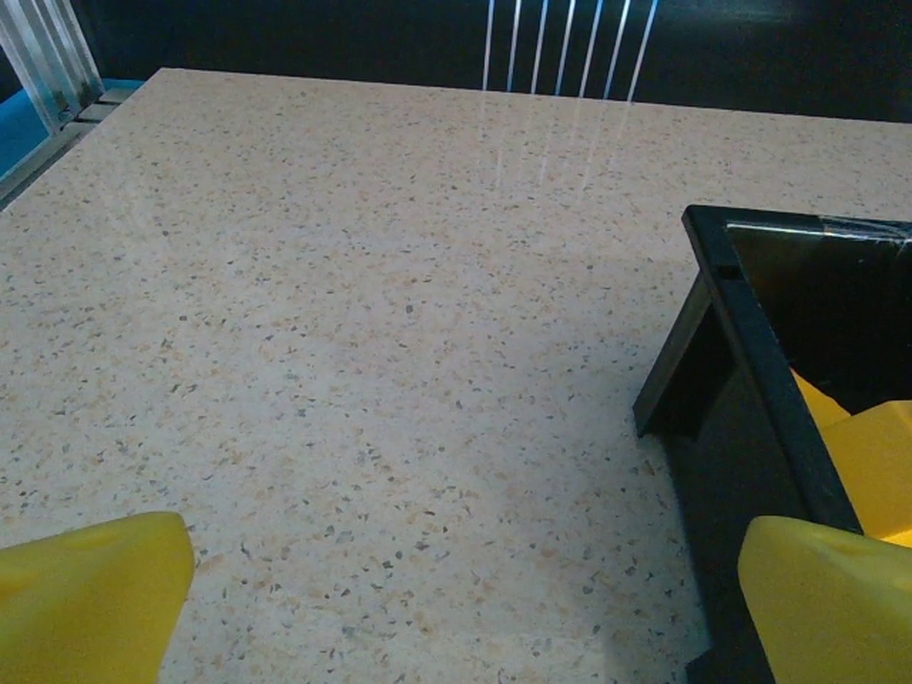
Is the fingertip distance to the black bin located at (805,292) shorter than 30 centimetres? True or false? true
